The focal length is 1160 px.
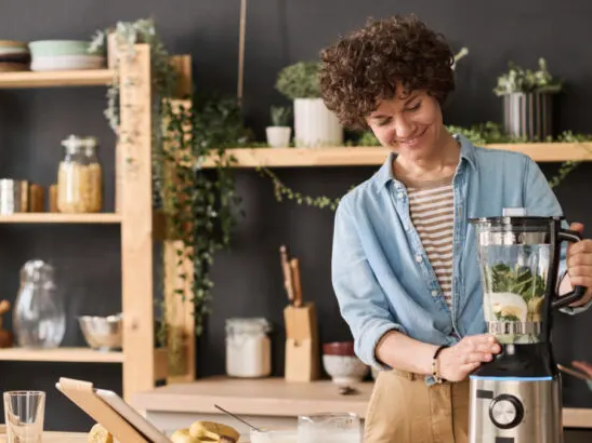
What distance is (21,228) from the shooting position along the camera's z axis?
14.6 ft

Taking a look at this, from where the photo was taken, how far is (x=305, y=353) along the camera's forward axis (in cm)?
396

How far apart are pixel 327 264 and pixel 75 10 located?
4.47 ft

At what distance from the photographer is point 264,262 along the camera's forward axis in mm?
4178

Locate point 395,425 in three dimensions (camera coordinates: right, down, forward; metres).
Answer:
(0.20, 0.41, 2.29)

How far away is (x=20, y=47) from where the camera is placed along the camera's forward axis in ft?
13.4

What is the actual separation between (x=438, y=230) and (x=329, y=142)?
157cm

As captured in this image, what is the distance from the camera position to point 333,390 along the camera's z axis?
3.74 m

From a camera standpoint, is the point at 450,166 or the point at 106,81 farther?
the point at 106,81

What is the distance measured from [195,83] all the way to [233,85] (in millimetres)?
143

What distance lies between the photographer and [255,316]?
4194 mm

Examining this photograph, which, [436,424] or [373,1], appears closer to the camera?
[436,424]

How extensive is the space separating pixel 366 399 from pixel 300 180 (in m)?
0.93

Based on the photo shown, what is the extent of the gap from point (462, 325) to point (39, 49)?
2281mm

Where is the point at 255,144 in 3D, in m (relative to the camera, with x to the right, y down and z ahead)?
(-0.14, -0.26, 3.94)

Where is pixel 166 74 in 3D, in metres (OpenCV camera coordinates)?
(-0.44, -0.51, 3.96)

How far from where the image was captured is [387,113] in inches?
87.9

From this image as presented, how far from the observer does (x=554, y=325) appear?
3896mm

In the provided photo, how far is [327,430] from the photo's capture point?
5.74 ft

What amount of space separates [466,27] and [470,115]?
0.31 m

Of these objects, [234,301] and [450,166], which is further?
[234,301]
